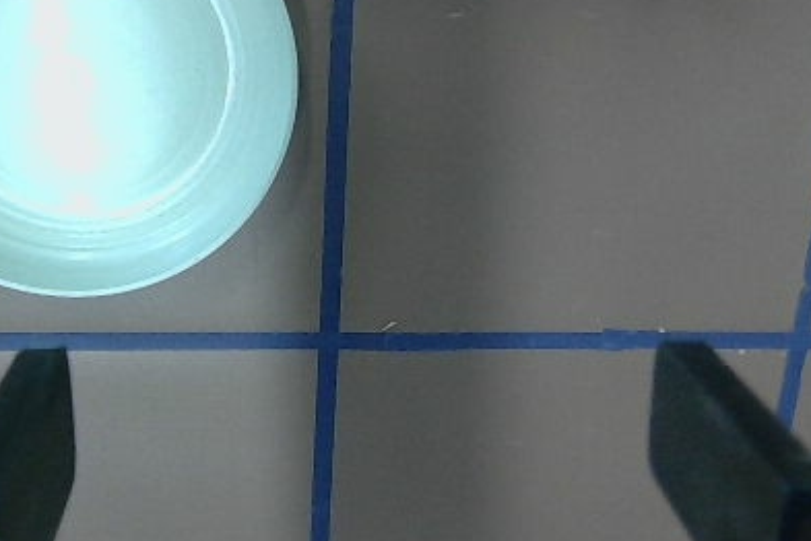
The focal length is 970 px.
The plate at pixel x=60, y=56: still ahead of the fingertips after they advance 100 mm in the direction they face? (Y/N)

Y

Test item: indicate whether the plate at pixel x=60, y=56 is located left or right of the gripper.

left

